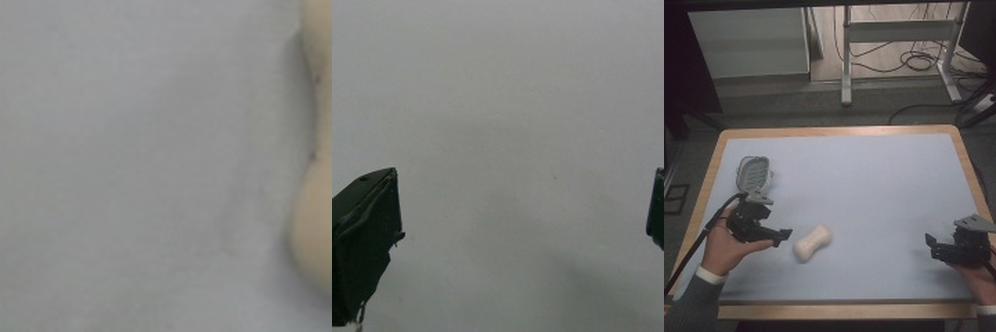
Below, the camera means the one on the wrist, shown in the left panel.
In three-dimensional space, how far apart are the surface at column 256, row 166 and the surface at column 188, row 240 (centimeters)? 2.9 centimeters
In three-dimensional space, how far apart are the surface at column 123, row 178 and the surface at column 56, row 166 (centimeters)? 1.9 centimeters
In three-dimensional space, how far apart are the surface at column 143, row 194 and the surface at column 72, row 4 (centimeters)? 6.2 centimeters
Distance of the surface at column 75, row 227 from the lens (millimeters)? 186 millimeters
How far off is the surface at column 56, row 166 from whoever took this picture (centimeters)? 19.1 centimeters
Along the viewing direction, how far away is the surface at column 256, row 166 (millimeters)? 195 millimeters
